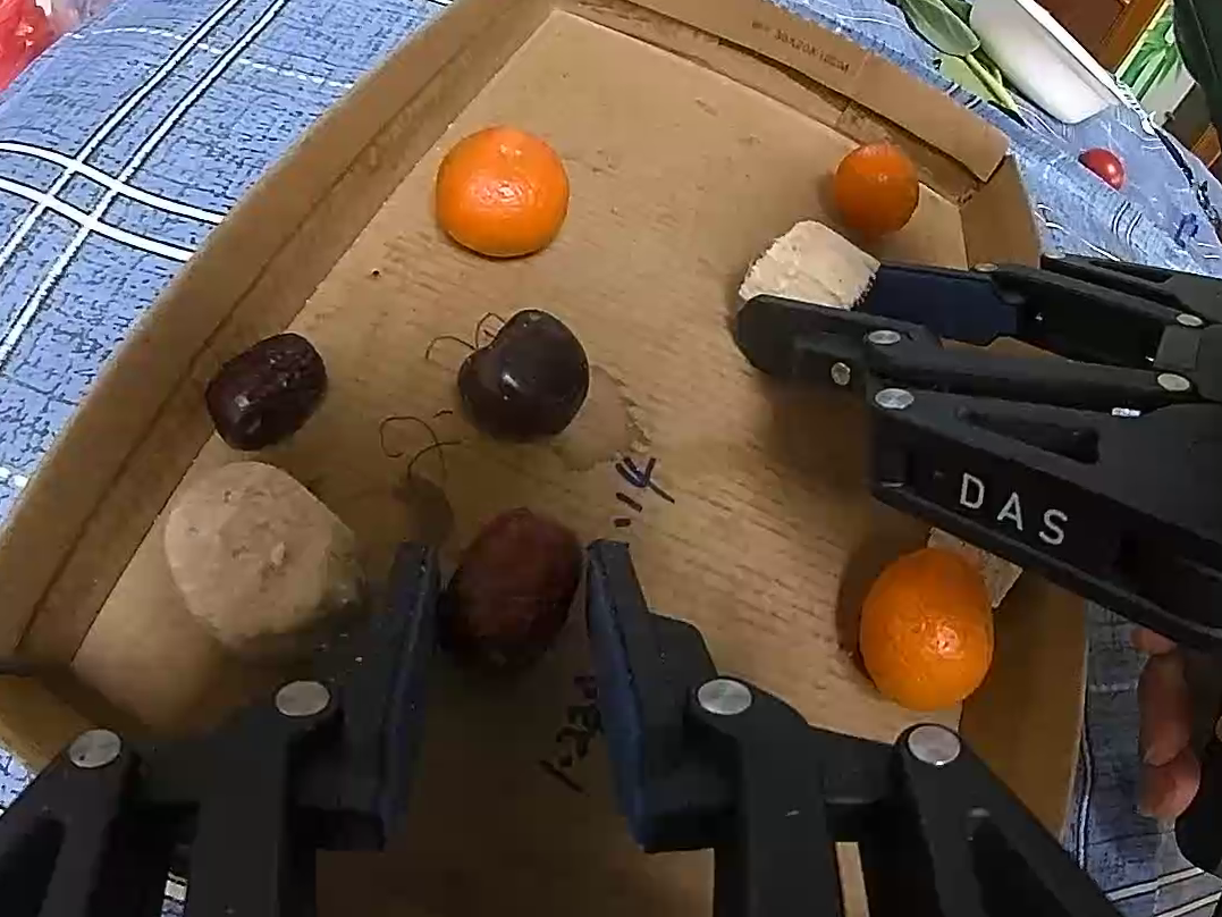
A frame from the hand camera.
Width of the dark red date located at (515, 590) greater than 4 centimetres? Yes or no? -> no
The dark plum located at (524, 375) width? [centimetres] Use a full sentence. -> For the dark plum located at (524, 375), the width is 2.8 centimetres.
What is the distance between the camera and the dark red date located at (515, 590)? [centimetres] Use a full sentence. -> The dark red date located at (515, 590) sits 11.3 centimetres from the camera.
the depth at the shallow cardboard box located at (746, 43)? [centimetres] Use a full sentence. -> Measured from the camera, the shallow cardboard box located at (746, 43) is 24.1 centimetres away.
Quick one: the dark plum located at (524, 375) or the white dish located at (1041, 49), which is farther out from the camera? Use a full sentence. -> Ranking the white dish located at (1041, 49) and the dark plum located at (524, 375) by depth, the farther comes out as the white dish.
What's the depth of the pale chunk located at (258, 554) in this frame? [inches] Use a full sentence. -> The pale chunk located at (258, 554) has a depth from the camera of 3.9 inches.
